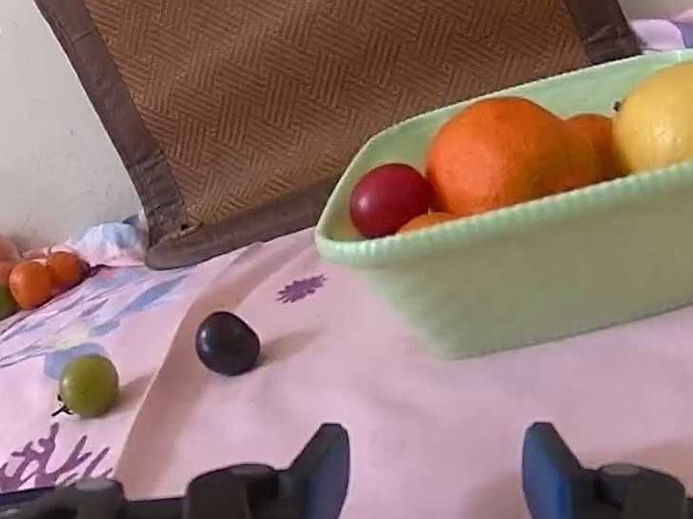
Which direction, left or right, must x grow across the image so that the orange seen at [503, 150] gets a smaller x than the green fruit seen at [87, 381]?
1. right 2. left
2. left
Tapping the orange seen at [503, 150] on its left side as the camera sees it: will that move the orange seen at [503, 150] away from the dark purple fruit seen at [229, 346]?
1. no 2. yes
2. yes
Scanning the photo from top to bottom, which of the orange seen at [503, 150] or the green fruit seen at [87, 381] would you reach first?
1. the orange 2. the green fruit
1. the orange
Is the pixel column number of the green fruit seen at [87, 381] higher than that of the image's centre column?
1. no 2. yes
1. no
